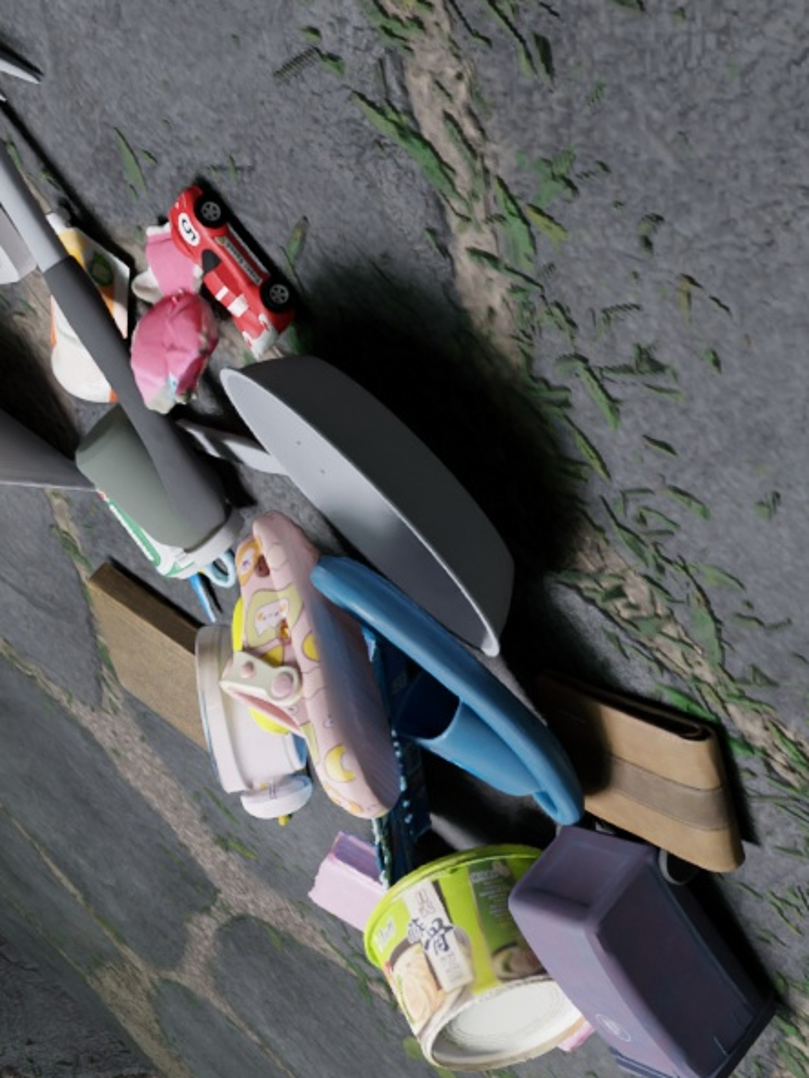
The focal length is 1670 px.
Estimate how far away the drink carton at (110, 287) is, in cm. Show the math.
Edges: (88, 235), (90, 404)
Actual size ≈ 10.4 cm
Size in the image = √((90 - 88)² + (404 - 235)²) = 169 px
Depth = focal length × actual size / size in the image = 1670 × 10.4 / 169 = 102.8 cm
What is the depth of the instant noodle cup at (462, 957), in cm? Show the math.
Edges: (441, 858), (502, 1068)
Actual size ≈ 14.3 cm
Size in the image = √((502 - 441)² + (1068 - 858)²) = 219 px
Depth = focal length × actual size / size in the image = 1670 × 14.3 / 219 = 109.0 cm
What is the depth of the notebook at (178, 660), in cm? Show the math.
Edges: (86, 582), (276, 754)
Actual size ≈ 20.4 cm
Size in the image = √((276 - 86)² + (754 - 582)²) = 256 px
Depth = focal length × actual size / size in the image = 1670 × 20.4 / 256 = 133.1 cm
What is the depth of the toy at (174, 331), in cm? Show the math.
Edges: (167, 227), (143, 399)
Actual size ≈ 9.6 cm
Size in the image = √((167 - 143)² + (399 - 227)²) = 174 px
Depth = focal length × actual size / size in the image = 1670 × 9.6 / 174 = 92.1 cm
